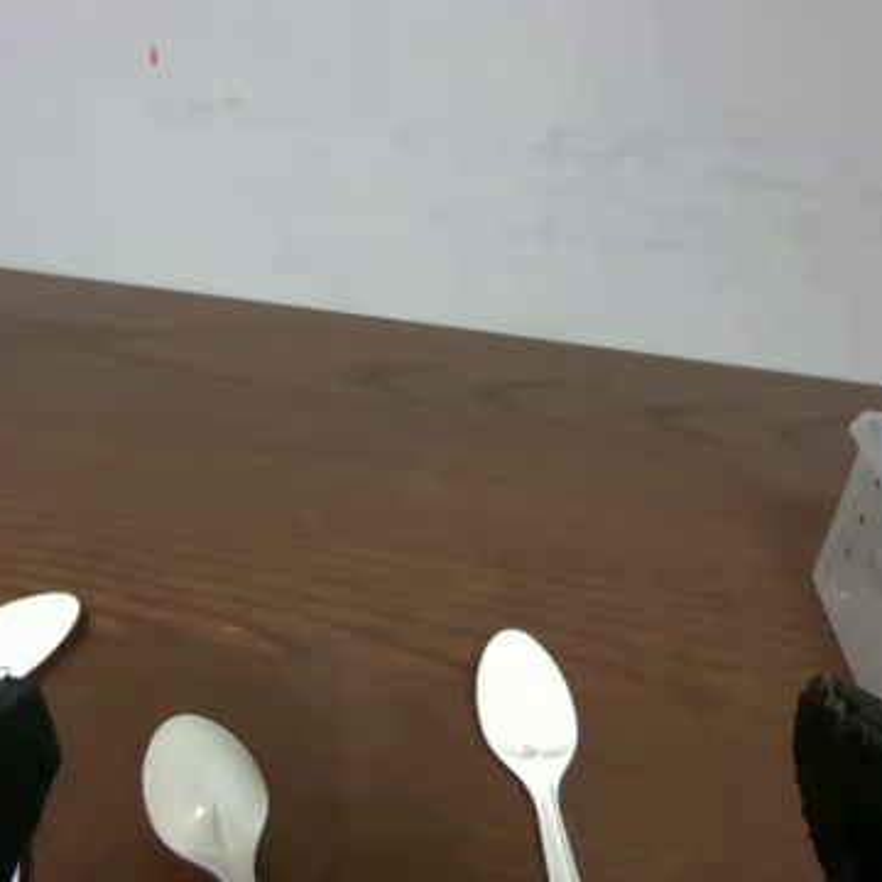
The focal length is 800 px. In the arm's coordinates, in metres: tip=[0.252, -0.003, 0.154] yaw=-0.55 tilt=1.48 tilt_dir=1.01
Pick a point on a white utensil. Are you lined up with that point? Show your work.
White utensil: pixel (520, 687)
Spot straight below the gripper: below the picture
Offset right in the picture ≈ 0.060 m
Offset up in the picture ≈ 0.148 m
Picture right, in the arm's axes = (cos(yaw), sin(yaw)) = (cos(-0.55), sin(-0.55)) = (0.853, -0.523)
Picture up, in the arm's axes = (-sin(yaw), cos(yaw)) = (0.523, 0.853)
Move = offset right * picture right + offset up * picture up = 0.060 * (0.853, -0.523) + 0.148 * (0.523, 0.853) = (0.129, 0.095) m
Goal = tip + move = (0.252, -0.003) + (0.129, 0.095) = (0.381, 0.092) m
Distance to move = sqrt(0.129^2 + 0.095^2) = 0.160 m
Lined up (within 0.02 m)? 0.160 >= 0.02, so no
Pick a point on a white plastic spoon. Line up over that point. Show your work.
White plastic spoon: pixel (13, 635)
Spot straight below the gripper: below the picture
Offset right in the picture ≈ -0.131 m
Offset up in the picture ≈ 0.150 m
Picture right, in the arm's axes = (cos(yaw), sin(yaw)) = (cos(-0.55), sin(-0.55)) = (0.853, -0.523)
Picture up, in the arm's axes = (-sin(yaw), cos(yaw)) = (0.523, 0.853)
Move = offset right * picture right + offset up * picture up = -0.131 * (0.853, -0.523) + 0.150 * (0.523, 0.853) = (-0.033, 0.196) m
Goal = tip + move = (0.252, -0.003) + (-0.033, 0.196) = (0.219, 0.193) m
Distance to move = sqrt((-0.033)^2 + 0.196^2) = 0.199 m
Lined up to begin with (within 0.02 m)? 0.199 >= 0.02, so no
